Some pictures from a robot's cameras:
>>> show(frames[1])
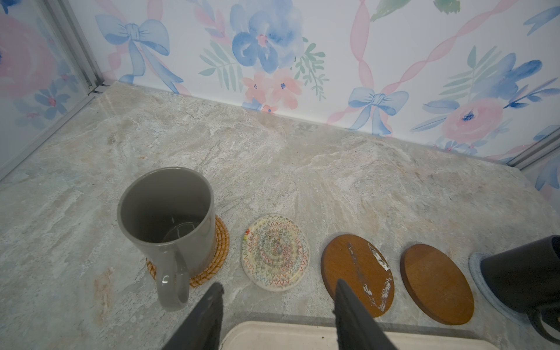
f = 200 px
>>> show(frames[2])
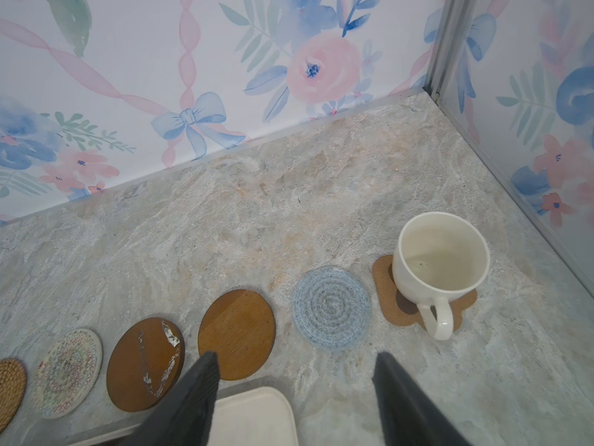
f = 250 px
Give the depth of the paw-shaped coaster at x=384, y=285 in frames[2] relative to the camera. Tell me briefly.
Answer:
Looks like 34.2 cm.
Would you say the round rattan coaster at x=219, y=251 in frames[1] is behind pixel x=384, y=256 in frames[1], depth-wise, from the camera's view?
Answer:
no
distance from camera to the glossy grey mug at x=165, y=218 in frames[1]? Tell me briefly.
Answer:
24.5 cm.
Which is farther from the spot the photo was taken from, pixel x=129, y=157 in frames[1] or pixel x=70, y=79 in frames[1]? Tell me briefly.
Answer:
pixel x=70, y=79 in frames[1]
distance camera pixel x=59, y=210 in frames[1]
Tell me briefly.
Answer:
Depth: 27.5 cm.
